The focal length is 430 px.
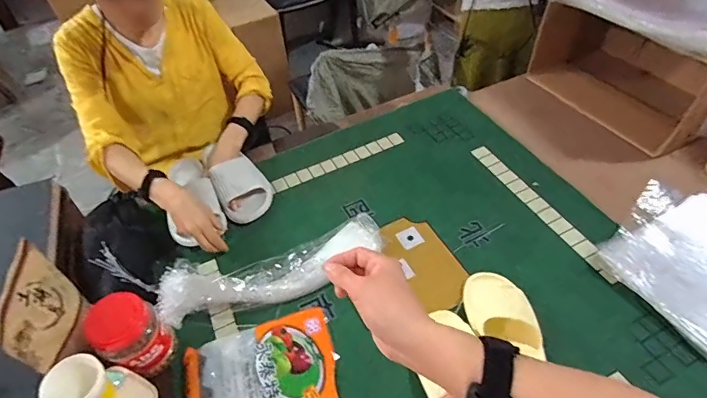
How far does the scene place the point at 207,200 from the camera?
35.74 inches

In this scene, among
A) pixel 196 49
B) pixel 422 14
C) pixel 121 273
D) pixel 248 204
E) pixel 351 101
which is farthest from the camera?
pixel 422 14

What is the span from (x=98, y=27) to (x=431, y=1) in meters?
2.173

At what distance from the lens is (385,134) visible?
107.6 centimetres

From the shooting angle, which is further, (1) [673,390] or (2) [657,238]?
(2) [657,238]

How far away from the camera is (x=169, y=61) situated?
0.996 m

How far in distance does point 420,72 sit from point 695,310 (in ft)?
3.237

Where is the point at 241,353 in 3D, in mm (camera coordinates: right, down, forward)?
(-187, 257, 712)

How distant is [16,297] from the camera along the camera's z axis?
0.569 metres

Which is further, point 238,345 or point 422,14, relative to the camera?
point 422,14

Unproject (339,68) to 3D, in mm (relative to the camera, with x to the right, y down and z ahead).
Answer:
(-47, -421, 1371)

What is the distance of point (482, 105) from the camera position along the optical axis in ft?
3.716

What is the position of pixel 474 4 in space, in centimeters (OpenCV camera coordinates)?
(35.8, -58.0, 127.4)

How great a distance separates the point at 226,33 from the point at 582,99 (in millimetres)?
921

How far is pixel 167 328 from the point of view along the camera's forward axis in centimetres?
73.6

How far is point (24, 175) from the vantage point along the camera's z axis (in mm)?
1994

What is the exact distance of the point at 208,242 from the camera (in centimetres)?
82.2

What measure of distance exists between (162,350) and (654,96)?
1229 mm

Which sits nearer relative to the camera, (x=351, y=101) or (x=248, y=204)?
(x=248, y=204)

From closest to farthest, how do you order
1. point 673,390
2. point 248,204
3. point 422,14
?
point 673,390
point 248,204
point 422,14

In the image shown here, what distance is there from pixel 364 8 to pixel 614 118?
5.817 ft

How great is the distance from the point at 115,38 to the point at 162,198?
0.411 metres

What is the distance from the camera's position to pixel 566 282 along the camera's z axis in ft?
2.620
